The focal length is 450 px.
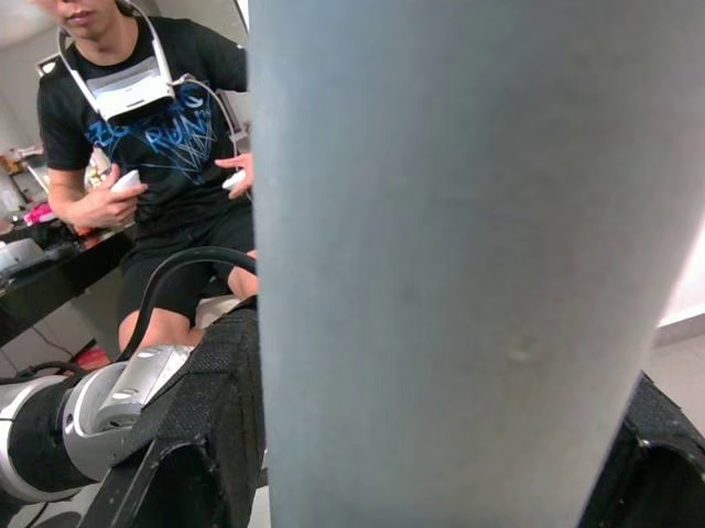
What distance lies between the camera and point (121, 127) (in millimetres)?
1059

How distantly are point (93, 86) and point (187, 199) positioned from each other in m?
0.323

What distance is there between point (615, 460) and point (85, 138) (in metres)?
1.278

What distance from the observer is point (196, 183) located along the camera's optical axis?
1.124m

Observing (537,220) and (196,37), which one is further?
(196,37)

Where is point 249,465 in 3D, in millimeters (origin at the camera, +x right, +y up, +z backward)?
(-17, -35, -75)

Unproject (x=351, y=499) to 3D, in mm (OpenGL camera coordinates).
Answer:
(0, -32, -59)

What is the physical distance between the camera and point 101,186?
0.990 meters

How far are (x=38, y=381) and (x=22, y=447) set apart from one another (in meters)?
0.039

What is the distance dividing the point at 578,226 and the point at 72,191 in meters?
1.325

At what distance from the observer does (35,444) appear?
0.238 m

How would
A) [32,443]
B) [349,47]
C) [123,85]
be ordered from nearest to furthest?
[349,47] < [32,443] < [123,85]

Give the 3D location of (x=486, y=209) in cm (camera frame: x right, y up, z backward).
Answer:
(1.4, 0.5, -4.7)

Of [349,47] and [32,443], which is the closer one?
[349,47]

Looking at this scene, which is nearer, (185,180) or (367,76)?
(367,76)

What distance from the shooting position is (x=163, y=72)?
1.049 m

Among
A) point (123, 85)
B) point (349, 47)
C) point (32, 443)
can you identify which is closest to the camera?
point (349, 47)

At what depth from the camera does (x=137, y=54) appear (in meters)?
1.040

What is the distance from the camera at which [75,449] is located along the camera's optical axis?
230 mm

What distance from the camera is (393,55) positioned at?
0.044 metres

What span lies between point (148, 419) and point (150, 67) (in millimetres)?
1176

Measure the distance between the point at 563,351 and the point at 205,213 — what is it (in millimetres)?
1179

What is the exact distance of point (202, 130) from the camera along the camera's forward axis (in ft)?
3.629
